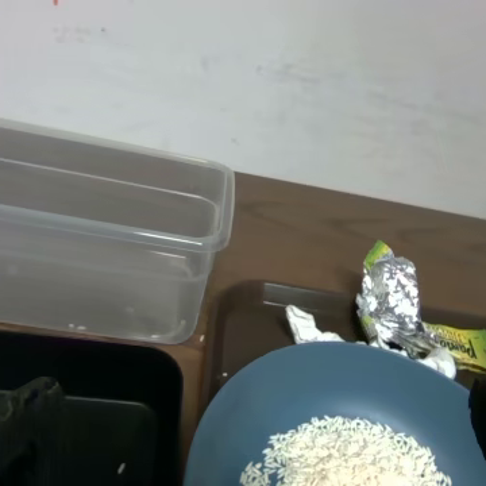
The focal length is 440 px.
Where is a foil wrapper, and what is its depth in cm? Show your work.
Location: (388, 301)
Edge pixels: (357, 311), (417, 293)
Apparent span = sqrt((417 - 357)**2 + (311 - 293)**2) = 63 px
Actual span ~ 5.2 cm
Distance from the camera = focal length * actual span / apparent span = 440 * 5.2 / 63 = 36.3 cm
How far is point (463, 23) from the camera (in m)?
0.535
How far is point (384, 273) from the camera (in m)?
0.377
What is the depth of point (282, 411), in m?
0.276
